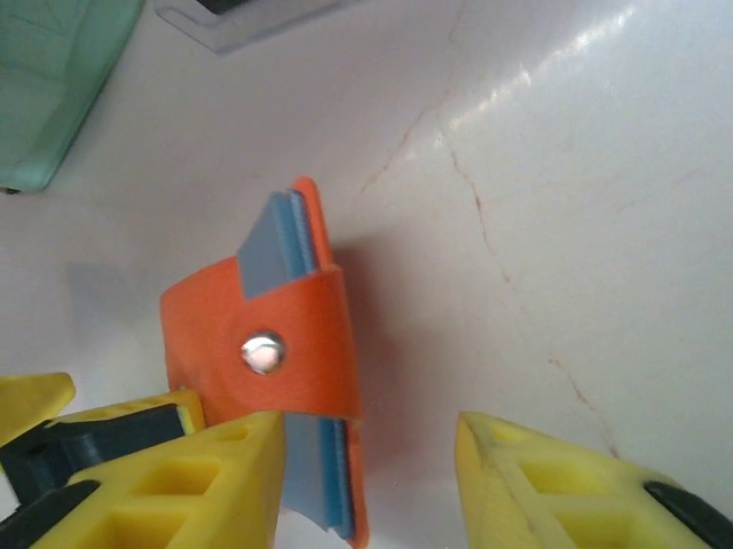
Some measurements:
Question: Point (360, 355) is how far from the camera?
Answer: ~155 millimeters

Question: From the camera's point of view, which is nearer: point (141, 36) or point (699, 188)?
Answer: point (699, 188)

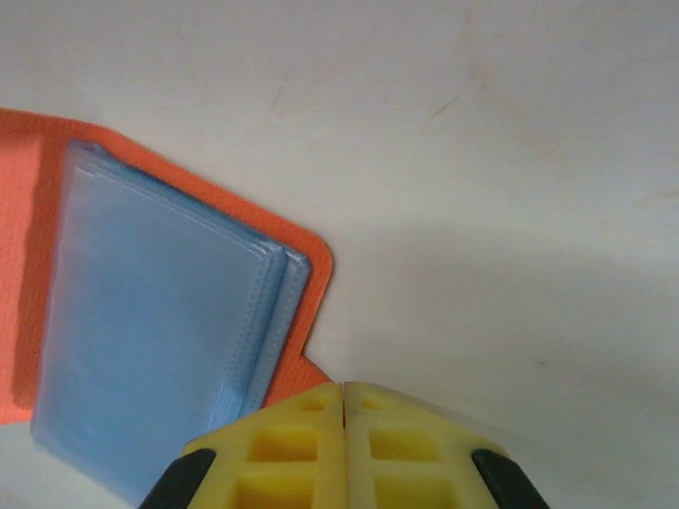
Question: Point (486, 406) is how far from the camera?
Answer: ~86 millimeters

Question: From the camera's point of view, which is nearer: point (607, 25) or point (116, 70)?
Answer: point (607, 25)

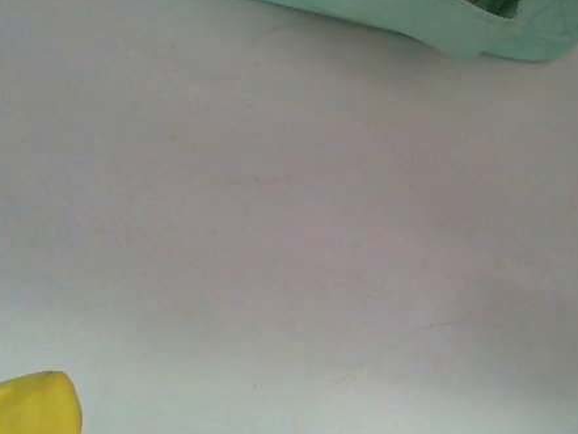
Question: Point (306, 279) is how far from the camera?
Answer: ~220 millimeters

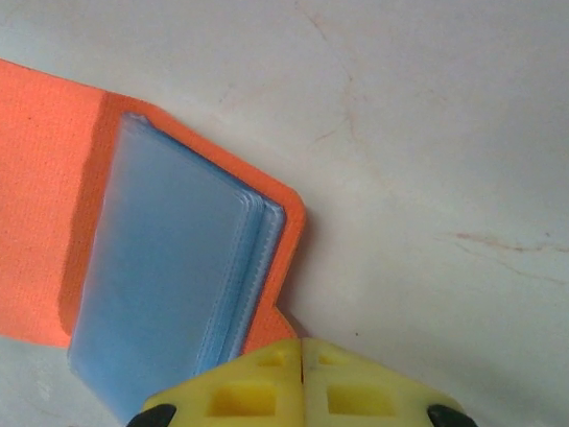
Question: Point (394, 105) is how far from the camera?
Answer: ~95 millimeters

